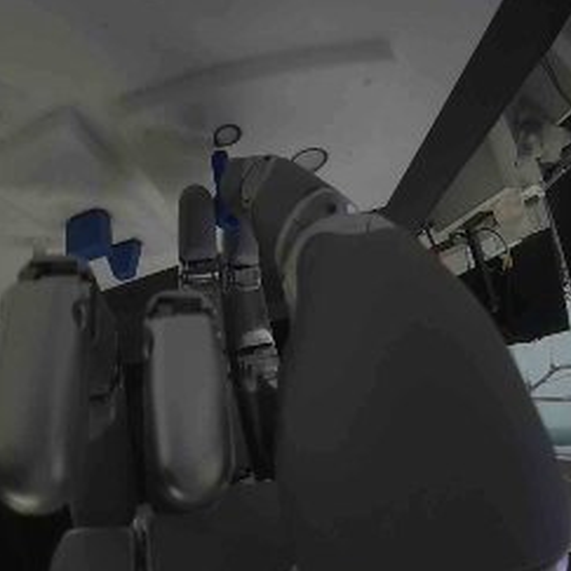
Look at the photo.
<question>Report the depth value at the surface at (290, 118). In millimetres, please.</question>
<answer>Roughly 132 mm</answer>
<question>Report the depth value at the surface at (360, 19). In millimetres, please.</question>
<answer>Roughly 98 mm</answer>
<question>Report the depth value at the surface at (513, 264). In millimetres, please.</question>
<answer>Roughly 1089 mm</answer>
<question>Report the depth value at the surface at (539, 283). In millimetres, please.</question>
<answer>Roughly 985 mm</answer>
<question>Report the depth value at the surface at (551, 360). In millimetres, please.</question>
<answer>Roughly 2230 mm</answer>
<question>Report the depth value at the surface at (92, 109). In millimetres, please.</question>
<answer>Roughly 99 mm</answer>
<question>For this image, determine the depth of the surface at (318, 50). In millimetres, please.</question>
<answer>Roughly 106 mm</answer>
<question>Quick check: how far is the surface at (539, 283) from the surface at (290, 118) (millimetres)?</question>
<answer>Roughly 1301 mm</answer>
